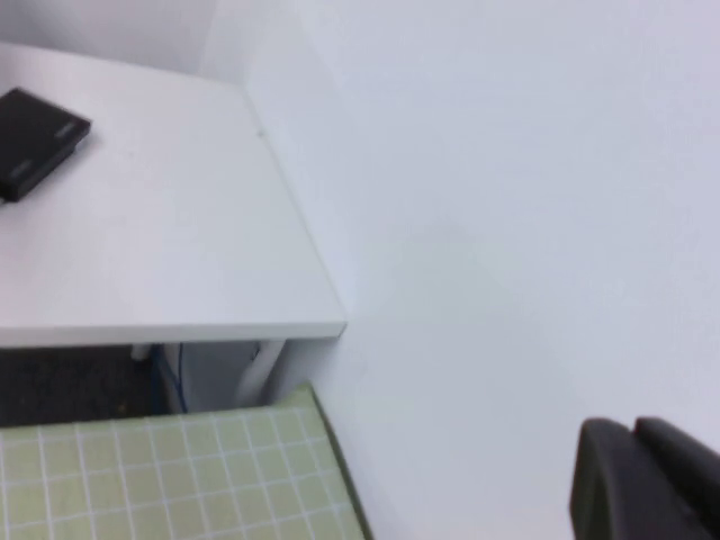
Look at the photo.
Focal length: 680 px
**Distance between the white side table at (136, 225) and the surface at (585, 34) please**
roughly 62.8 centimetres

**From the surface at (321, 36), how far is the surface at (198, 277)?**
40.5 centimetres

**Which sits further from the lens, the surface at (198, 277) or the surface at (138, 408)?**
It would be the surface at (138, 408).

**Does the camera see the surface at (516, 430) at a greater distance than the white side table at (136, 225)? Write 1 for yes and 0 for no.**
0

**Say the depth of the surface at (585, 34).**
I'd say 58.9 centimetres.

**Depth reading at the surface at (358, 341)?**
The camera is 91.4 centimetres from the surface at (358, 341).

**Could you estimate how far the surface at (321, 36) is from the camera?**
Looks like 102.0 centimetres.

